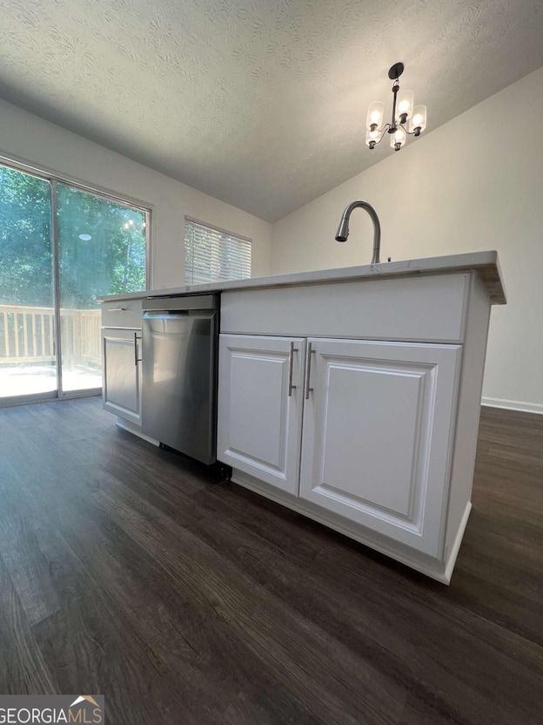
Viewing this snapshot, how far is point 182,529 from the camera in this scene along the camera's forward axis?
1.04 meters

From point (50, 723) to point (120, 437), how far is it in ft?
4.81

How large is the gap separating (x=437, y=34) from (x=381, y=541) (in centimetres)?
338

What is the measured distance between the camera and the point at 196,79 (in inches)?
87.3

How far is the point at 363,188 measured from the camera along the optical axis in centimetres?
374

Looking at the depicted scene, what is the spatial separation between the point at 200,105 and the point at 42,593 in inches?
127

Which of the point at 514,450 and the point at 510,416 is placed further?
the point at 510,416

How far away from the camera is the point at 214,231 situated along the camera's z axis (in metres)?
3.92

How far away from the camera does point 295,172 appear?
3.56m

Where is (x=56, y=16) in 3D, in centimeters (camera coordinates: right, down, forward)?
(-126, -202, 171)

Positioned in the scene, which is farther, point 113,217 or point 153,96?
point 113,217

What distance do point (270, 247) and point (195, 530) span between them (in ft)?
14.6

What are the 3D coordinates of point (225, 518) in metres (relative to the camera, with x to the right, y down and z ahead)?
(-0.17, 0.59, 1.12)

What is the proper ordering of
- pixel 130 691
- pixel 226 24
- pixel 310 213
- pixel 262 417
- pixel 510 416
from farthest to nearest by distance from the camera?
pixel 310 213
pixel 510 416
pixel 226 24
pixel 262 417
pixel 130 691

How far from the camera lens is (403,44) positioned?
220 centimetres

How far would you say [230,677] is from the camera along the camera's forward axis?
599 mm

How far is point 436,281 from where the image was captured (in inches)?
29.3

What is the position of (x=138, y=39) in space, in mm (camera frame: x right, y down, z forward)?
(-863, -2095, 1894)

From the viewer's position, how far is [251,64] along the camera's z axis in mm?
2165

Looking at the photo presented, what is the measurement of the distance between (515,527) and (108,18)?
3360 millimetres

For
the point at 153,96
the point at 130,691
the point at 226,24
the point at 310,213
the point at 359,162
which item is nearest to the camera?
the point at 130,691

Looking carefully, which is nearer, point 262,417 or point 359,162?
point 262,417

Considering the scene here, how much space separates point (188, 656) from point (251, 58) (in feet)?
10.5
